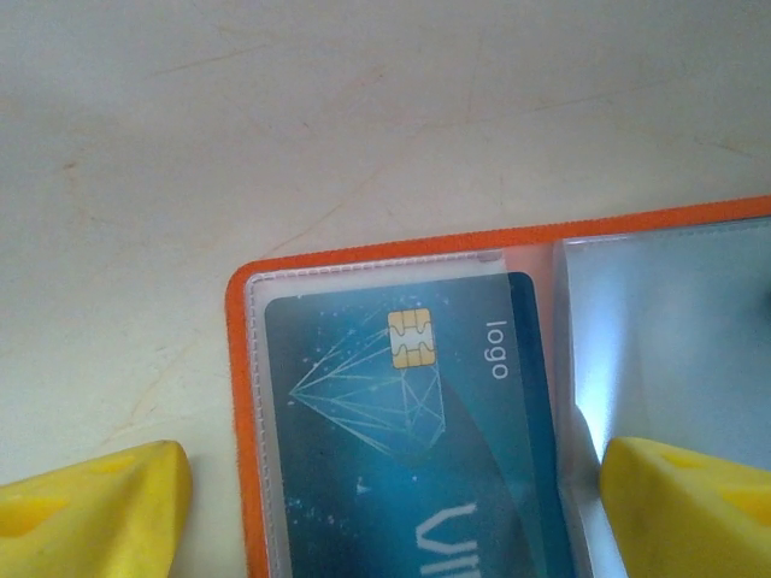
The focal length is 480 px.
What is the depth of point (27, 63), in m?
0.104
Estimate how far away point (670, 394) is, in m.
0.098
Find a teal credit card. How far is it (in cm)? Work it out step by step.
Position in the image: (416, 434)
Edges: (278, 453), (551, 423)
Size in the image = √((551 - 278)² + (453 - 423)²) = 275 px
Actual size ≈ 5.7 cm
Distance from the camera = focal length · actual size / size in the image = 480 · 5.7 / 275 = 9.9 cm
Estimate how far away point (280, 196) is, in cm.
10.4
